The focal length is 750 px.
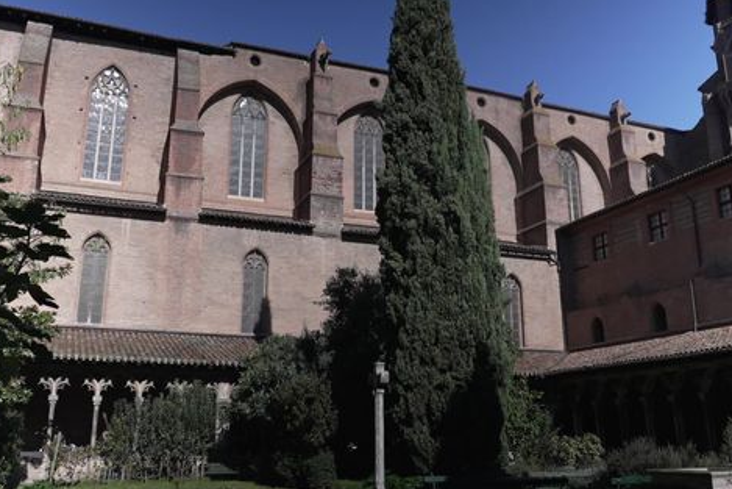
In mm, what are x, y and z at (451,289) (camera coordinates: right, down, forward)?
(2190, 1151, 19171)

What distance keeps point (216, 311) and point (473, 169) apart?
1021cm

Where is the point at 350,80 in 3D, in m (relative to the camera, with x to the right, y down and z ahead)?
(-0.66, -6.93, 31.65)

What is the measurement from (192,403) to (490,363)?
335 inches

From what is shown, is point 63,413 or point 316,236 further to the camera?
point 316,236

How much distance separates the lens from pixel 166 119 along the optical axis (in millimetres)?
28329

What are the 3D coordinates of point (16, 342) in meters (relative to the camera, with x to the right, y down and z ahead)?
(-1.29, 0.36, 2.80)

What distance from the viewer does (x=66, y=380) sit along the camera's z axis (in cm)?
2088

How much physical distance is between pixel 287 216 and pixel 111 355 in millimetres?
9919

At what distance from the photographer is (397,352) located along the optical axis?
1845cm

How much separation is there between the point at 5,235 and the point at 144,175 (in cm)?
2554

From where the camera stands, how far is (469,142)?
21.4 metres

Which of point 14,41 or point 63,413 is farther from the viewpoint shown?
point 14,41

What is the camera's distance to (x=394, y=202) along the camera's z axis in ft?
65.5

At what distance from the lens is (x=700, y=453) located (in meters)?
19.7

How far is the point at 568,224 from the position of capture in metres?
31.2

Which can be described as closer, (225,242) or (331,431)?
(331,431)

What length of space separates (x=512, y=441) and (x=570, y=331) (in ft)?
30.2

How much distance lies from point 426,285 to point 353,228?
8.95 metres

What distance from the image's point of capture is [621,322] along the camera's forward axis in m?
27.4

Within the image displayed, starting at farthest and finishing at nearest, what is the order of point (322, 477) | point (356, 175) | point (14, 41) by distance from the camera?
point (356, 175) → point (14, 41) → point (322, 477)

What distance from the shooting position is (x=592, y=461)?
2126cm

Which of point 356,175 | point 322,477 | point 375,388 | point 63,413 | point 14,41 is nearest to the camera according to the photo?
point 375,388
